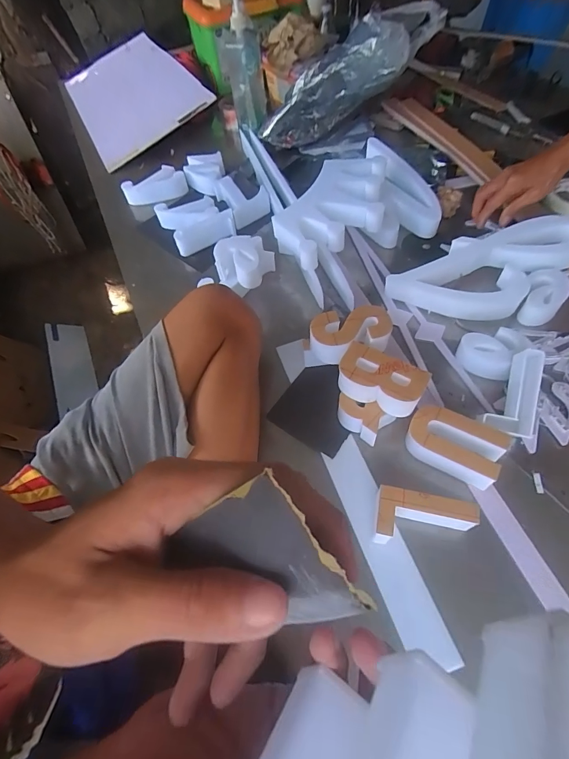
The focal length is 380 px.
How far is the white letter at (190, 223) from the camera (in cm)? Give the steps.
Edges: (173, 237), (231, 210)
True size ≈ 13.2 cm
Size in the image = √((231 − 173)² + (237 − 210)²) = 64 px
Depth = focal length × true size / size in the image = 380 × 13.2 / 64 = 78.4 cm
